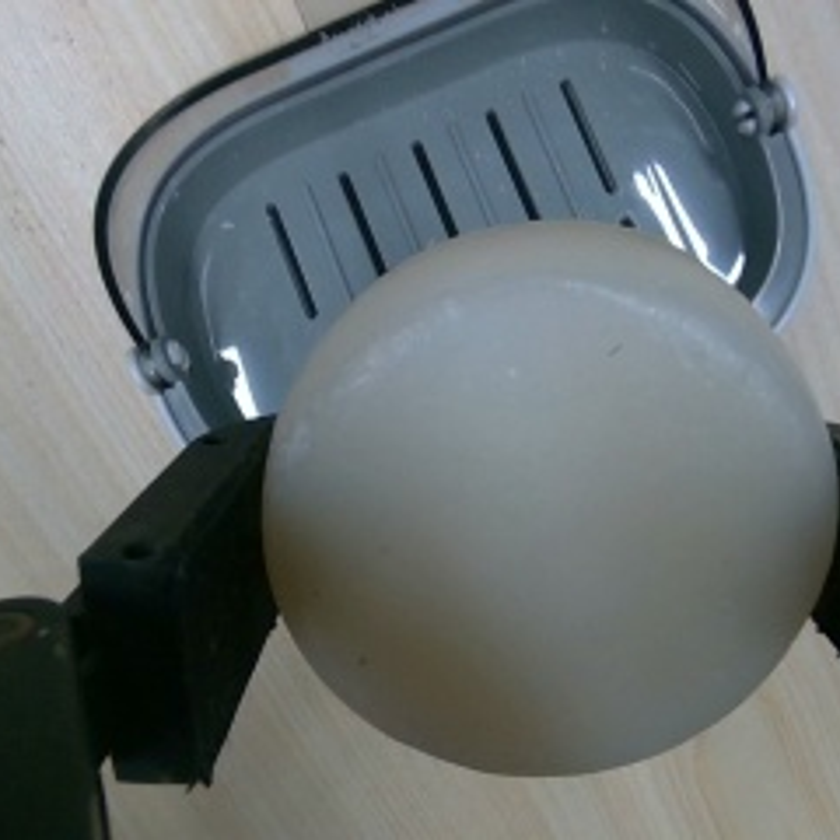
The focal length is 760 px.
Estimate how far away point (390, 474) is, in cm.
7.7
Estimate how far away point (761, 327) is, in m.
0.08
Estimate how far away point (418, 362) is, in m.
0.07
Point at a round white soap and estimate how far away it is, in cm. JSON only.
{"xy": [551, 481], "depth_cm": 7.6}
